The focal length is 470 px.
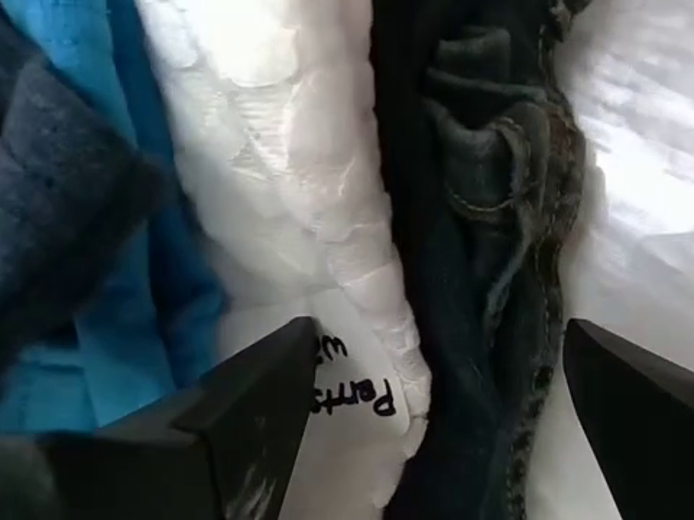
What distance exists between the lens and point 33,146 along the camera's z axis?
0.280 ft

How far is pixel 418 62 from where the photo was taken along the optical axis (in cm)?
11.6

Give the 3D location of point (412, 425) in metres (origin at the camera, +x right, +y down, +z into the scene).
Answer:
(0.015, 0.038, 0.106)

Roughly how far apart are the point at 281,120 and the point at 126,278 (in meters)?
0.046

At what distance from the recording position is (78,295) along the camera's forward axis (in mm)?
96

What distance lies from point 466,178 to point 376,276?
0.034 m

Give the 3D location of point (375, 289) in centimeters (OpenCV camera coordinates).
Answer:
(0.6, 0.6, 9.8)

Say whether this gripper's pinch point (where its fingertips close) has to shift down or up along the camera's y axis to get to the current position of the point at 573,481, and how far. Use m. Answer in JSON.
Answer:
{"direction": "down", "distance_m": 0.043}

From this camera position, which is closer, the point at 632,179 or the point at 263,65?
the point at 263,65

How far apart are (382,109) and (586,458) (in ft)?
0.354

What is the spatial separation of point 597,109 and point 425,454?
0.108 m

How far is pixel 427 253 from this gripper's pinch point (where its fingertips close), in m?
0.021

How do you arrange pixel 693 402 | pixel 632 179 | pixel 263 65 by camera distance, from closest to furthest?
1. pixel 693 402
2. pixel 263 65
3. pixel 632 179

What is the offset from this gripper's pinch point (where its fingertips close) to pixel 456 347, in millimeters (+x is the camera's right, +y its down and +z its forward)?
(4, 2, 3)

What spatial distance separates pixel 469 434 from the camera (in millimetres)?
116

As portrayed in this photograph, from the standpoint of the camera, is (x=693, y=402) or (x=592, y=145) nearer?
(x=693, y=402)

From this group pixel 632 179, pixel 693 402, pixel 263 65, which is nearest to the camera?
pixel 693 402

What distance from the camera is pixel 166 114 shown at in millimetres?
101

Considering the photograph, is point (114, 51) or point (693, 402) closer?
point (693, 402)

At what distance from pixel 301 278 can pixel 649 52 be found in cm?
11.3

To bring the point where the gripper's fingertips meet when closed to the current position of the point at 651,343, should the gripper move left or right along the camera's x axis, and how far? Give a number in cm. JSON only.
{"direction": "right", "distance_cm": 5.7}

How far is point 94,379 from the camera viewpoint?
0.327 ft

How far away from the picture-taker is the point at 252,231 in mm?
103

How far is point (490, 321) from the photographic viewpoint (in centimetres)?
11.4

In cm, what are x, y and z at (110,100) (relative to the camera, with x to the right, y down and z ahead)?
(-4.3, -3.0, 9.1)

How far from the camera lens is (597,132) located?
12.5 cm
